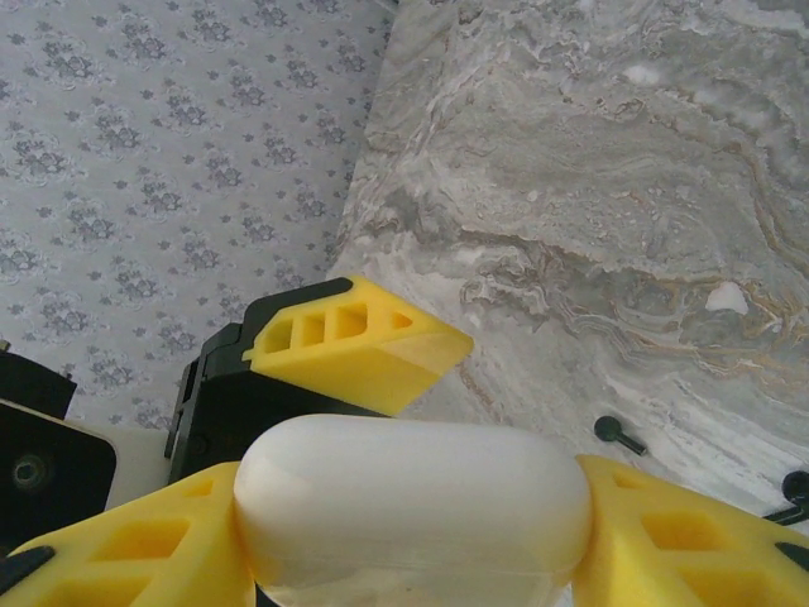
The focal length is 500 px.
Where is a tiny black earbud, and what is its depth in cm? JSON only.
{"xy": [618, 434], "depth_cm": 30.0}
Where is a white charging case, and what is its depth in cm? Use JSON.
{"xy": [411, 500], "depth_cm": 7.1}
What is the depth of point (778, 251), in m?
0.257
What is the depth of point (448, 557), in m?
0.071
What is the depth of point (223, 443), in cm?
14.5
